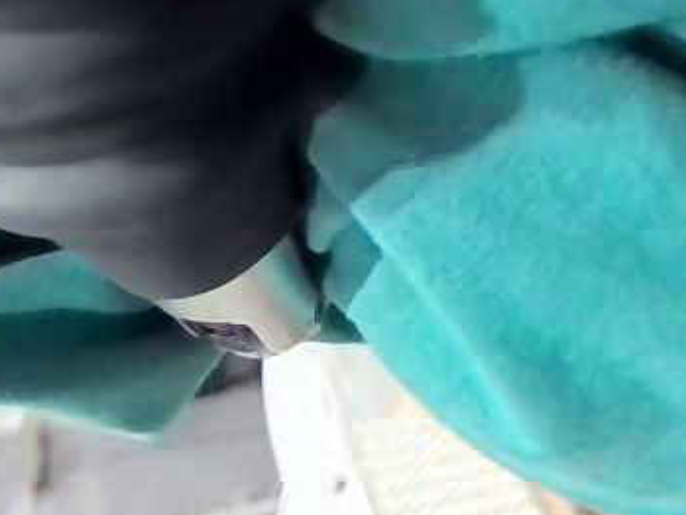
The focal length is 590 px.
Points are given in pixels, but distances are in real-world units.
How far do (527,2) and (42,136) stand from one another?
0.192 ft

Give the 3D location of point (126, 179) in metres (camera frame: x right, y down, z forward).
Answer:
(-0.028, -0.010, 0.077)

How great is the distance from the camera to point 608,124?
6.4cm

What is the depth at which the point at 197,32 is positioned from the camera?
60mm

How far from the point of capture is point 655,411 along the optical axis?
74 millimetres

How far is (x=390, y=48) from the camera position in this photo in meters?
0.067

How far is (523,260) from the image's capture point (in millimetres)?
68

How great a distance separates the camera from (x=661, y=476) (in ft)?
0.272

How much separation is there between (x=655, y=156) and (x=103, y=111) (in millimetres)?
62

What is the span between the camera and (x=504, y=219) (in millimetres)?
67

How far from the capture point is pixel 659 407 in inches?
2.91

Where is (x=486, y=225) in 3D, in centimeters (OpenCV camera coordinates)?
(1.6, -0.4, 6.7)

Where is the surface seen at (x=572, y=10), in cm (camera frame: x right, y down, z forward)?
(2.3, -2.5, 5.9)

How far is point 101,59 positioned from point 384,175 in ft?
0.113

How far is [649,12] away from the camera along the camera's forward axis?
0.195 feet
